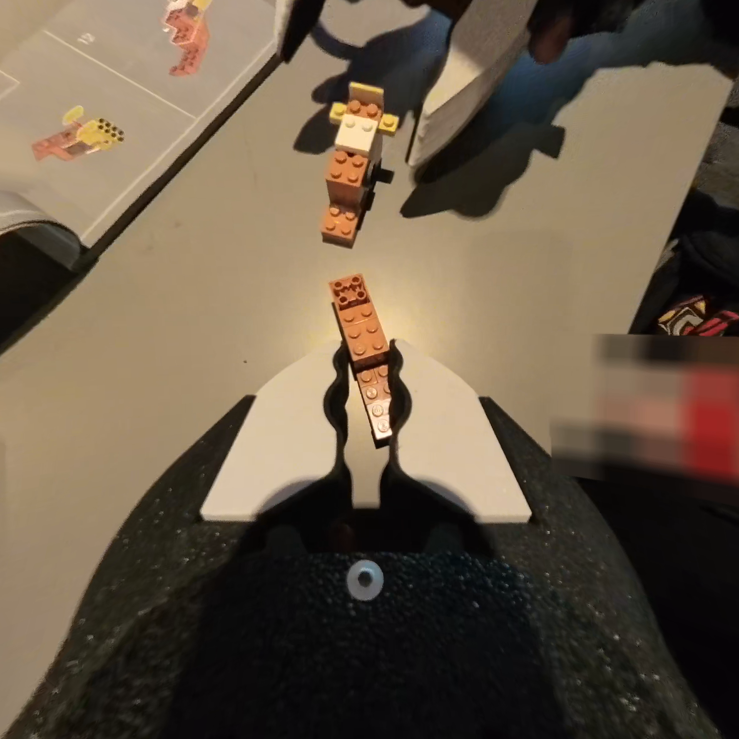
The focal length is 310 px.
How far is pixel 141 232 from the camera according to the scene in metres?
0.16

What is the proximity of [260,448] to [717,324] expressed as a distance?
318mm

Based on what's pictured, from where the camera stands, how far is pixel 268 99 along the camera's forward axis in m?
0.18

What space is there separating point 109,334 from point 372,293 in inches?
5.01

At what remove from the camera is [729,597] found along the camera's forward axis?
5.85 inches

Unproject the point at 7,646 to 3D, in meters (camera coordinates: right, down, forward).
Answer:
(-0.140, 0.107, 0.120)

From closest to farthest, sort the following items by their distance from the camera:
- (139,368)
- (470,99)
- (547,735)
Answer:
(547,735) → (470,99) → (139,368)

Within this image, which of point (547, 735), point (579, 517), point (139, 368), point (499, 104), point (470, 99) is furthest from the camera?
point (499, 104)

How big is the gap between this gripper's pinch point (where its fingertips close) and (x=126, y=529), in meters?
0.10

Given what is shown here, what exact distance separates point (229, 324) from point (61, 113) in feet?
0.52

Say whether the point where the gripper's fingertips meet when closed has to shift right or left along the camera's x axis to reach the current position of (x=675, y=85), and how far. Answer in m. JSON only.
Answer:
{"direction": "right", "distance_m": 0.182}

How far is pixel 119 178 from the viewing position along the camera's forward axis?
0.16 meters

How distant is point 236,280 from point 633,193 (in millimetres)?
216

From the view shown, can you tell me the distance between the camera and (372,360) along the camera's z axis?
131 millimetres

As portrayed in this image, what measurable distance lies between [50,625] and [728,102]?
0.44m

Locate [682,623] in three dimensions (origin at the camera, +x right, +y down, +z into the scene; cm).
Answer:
(15.5, 12.6, 15.3)

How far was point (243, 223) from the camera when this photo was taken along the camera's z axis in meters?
0.16

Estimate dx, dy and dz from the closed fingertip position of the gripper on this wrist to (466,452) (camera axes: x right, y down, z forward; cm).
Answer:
(2.5, 3.1, -6.7)

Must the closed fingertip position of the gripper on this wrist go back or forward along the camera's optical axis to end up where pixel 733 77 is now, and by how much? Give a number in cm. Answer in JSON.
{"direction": "forward", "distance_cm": 4.2}

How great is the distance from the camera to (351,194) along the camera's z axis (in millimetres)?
146

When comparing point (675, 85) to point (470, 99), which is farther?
point (675, 85)

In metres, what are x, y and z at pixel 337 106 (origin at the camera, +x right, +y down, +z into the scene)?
(-0.015, -0.123, 0.145)

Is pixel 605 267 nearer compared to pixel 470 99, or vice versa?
pixel 470 99

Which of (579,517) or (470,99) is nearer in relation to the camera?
(579,517)

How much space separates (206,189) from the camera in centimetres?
16.6

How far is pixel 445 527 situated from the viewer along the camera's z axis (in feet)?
0.20

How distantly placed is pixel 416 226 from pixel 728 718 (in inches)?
11.01
